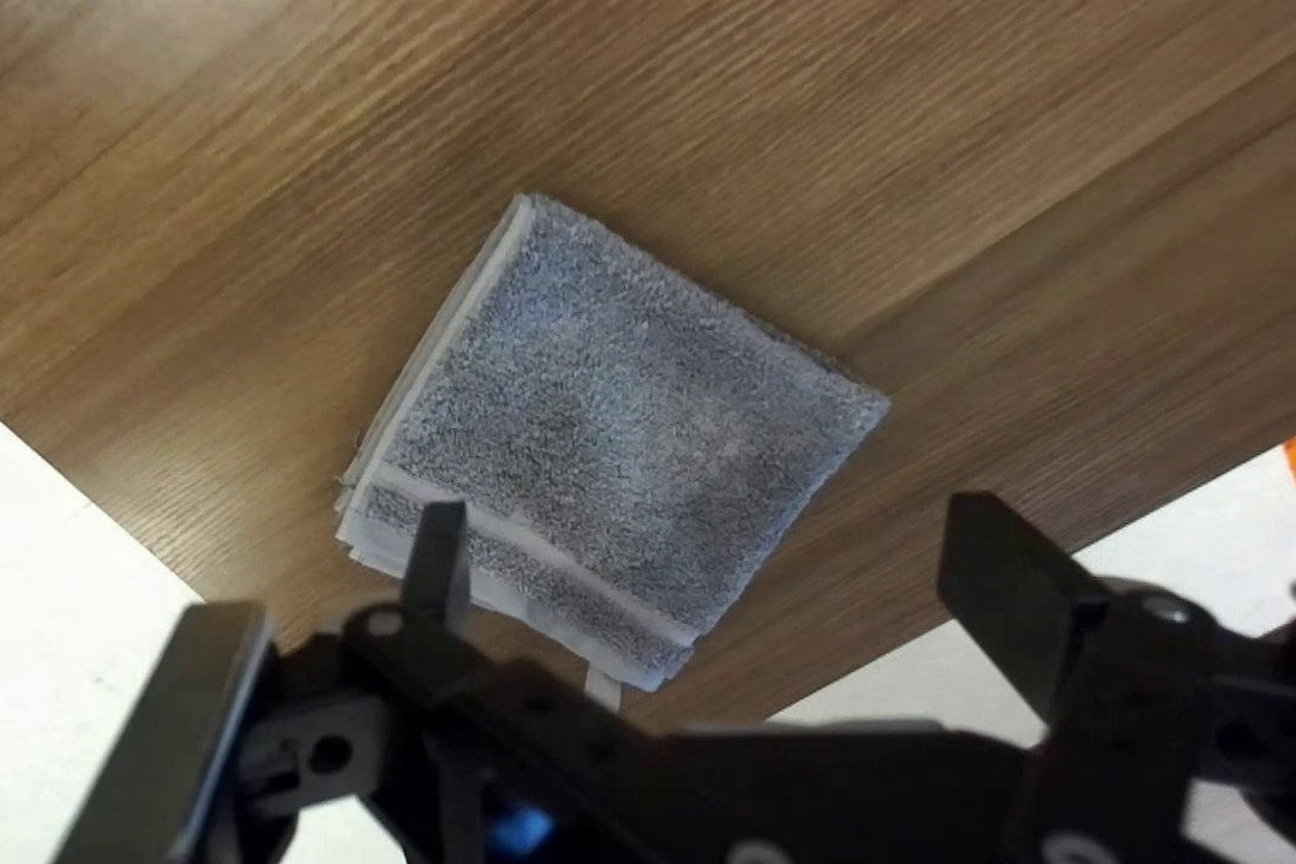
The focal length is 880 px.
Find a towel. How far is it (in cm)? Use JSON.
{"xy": [634, 427], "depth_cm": 34.7}
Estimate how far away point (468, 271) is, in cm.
32.2
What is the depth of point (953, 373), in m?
0.354
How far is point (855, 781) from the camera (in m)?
0.088
